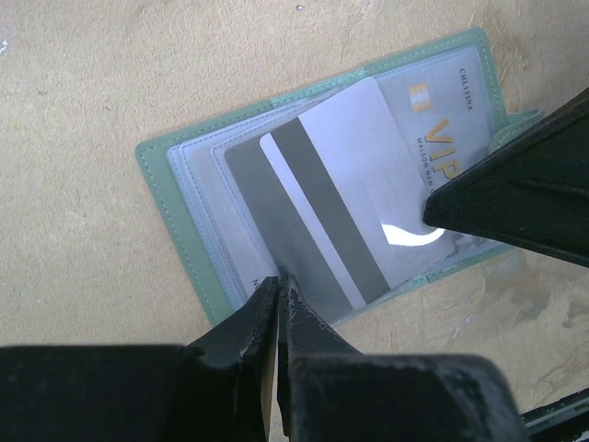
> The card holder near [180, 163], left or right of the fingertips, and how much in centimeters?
left: 4.1 cm
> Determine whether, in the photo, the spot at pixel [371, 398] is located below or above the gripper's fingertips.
below
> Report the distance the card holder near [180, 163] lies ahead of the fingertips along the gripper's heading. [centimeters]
around 3.8 cm
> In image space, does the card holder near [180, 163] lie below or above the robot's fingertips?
above
